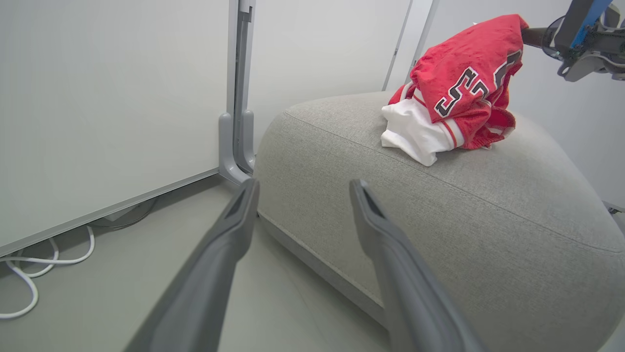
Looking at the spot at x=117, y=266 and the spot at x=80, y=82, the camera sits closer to the spot at x=80, y=82.
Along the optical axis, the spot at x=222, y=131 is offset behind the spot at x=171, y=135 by 11.4 centimetres.
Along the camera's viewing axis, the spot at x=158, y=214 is 60.7 centimetres out.
